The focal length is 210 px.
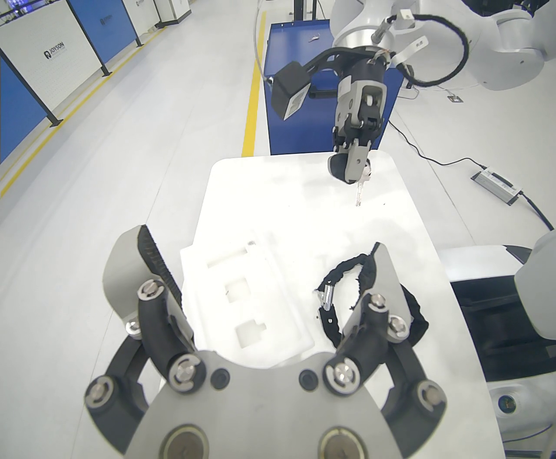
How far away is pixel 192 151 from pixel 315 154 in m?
1.425

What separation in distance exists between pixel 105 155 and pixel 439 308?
2.585m

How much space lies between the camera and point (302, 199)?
23.75 inches

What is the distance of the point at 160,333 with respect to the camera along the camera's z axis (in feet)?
0.234

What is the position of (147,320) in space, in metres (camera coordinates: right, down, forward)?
(-0.043, 0.031, 0.074)

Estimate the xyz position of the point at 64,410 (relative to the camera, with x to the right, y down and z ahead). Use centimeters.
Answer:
(-97.8, 85.4, 87.5)

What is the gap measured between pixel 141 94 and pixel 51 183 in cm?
158.8

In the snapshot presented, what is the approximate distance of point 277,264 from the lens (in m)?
0.500

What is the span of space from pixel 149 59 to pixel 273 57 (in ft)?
13.257

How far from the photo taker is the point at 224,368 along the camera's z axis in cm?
6.2

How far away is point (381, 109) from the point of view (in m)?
0.246

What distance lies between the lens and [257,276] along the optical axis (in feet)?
1.489

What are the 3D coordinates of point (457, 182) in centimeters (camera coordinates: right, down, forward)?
(131.5, -35.4, 136.0)

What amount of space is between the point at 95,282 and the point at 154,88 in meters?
2.631

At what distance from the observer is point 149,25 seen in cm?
415.6

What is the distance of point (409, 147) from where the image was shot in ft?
5.199

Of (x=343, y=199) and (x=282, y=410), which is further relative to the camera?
(x=343, y=199)

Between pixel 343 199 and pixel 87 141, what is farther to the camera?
pixel 87 141

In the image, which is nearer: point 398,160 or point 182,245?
point 182,245

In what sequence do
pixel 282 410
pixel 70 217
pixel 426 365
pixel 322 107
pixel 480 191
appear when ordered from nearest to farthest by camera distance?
pixel 282 410 → pixel 426 365 → pixel 322 107 → pixel 480 191 → pixel 70 217

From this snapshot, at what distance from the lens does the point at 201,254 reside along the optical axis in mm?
497

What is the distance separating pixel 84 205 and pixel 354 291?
2018 mm

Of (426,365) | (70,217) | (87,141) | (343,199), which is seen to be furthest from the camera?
(87,141)
